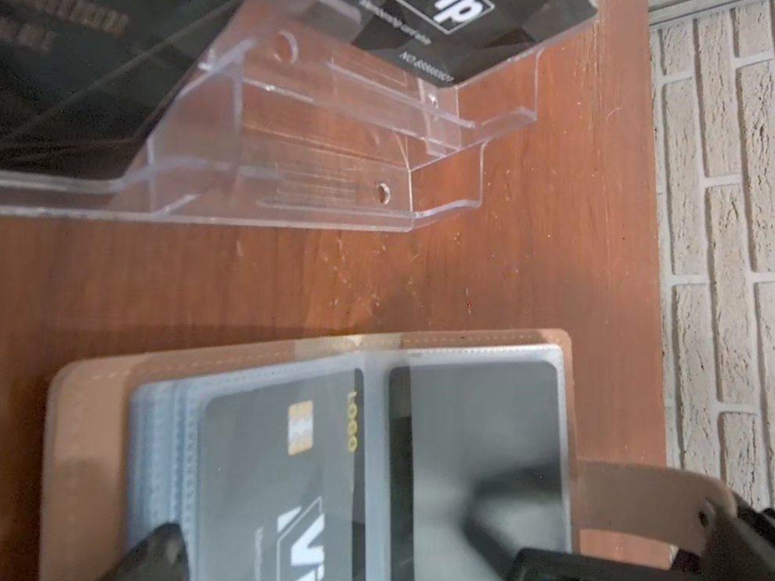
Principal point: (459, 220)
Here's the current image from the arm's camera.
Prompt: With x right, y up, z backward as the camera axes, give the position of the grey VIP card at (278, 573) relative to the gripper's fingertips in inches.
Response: (-1.5, -0.7, -1.0)

